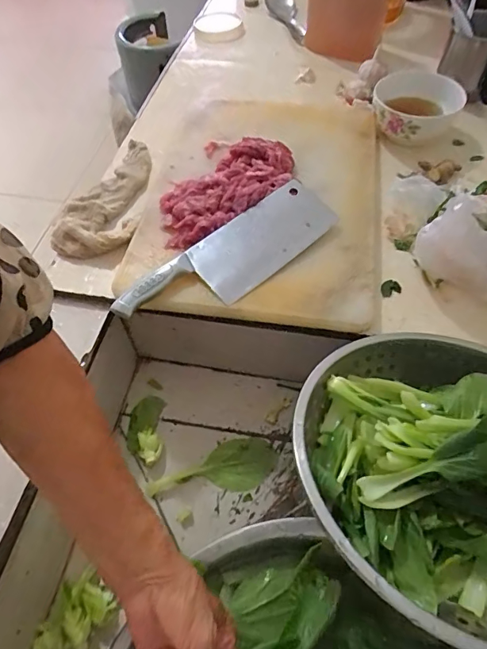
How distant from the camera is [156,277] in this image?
51.1cm

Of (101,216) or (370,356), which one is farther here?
(101,216)

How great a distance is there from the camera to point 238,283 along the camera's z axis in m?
0.514

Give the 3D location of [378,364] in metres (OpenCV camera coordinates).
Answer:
(0.149, 0.044, 0.488)

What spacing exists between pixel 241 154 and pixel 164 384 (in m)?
0.344

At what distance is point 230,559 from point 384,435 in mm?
193

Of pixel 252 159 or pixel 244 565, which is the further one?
pixel 252 159

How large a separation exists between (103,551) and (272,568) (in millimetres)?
173

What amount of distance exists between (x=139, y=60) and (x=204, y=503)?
3.279 feet

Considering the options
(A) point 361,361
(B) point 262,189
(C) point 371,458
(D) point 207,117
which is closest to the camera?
(C) point 371,458

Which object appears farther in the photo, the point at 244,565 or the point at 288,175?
the point at 288,175

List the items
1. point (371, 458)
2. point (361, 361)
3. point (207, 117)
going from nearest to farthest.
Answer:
point (371, 458), point (361, 361), point (207, 117)

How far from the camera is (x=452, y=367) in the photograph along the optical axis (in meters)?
0.491

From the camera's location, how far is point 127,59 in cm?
107.7

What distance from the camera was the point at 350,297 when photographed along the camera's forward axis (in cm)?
50.4

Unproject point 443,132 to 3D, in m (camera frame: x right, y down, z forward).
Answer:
(0.323, -0.310, 0.714)

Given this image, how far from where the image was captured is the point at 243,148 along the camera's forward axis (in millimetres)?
628

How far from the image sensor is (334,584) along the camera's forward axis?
1.346 ft

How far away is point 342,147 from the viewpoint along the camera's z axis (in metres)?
0.663

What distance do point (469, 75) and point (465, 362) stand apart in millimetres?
561

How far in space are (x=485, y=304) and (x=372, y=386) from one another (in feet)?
0.601

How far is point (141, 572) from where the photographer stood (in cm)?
33.0

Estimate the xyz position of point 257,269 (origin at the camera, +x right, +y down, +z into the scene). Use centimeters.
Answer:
(1.6, -6.5, 52.0)
